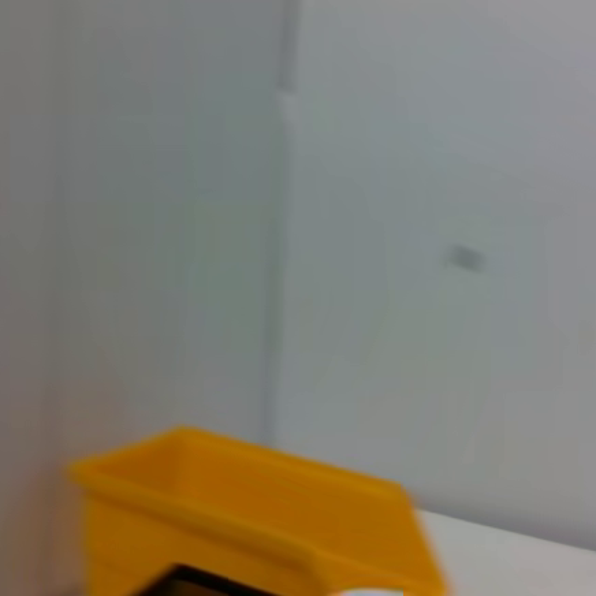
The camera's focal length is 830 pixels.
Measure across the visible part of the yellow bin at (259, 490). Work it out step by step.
Real size ~ 21.9 cm
Edges: (85, 511), (414, 511)
Size in pixels = 414 - 85 = 329 px
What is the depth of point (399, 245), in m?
0.87
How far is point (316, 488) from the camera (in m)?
0.59
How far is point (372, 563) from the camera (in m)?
0.57
